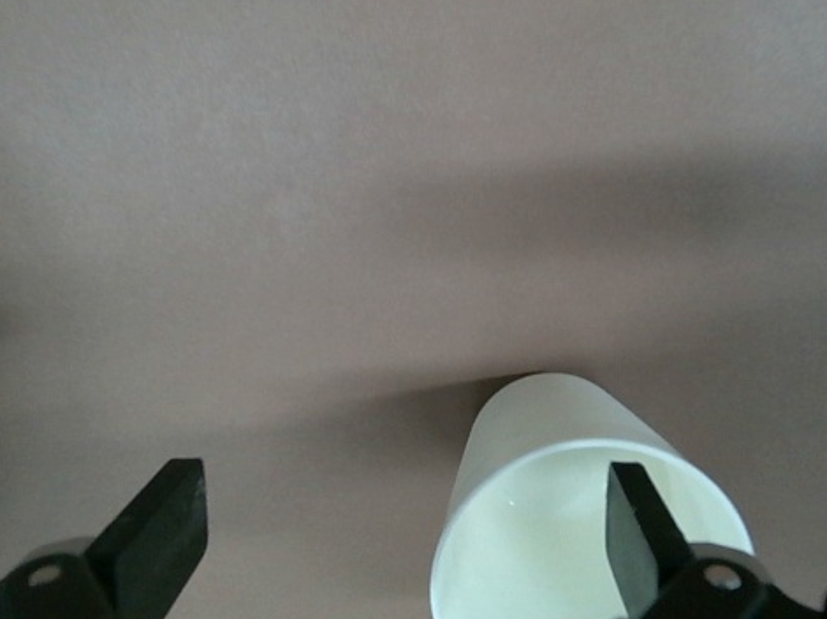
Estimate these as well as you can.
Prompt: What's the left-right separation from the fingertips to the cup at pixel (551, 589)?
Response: 0.042 m right

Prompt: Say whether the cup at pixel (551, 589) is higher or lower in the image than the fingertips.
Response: lower

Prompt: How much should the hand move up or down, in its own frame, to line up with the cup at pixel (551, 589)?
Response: 0.050 m down

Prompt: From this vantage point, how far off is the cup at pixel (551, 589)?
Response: 0.211 m

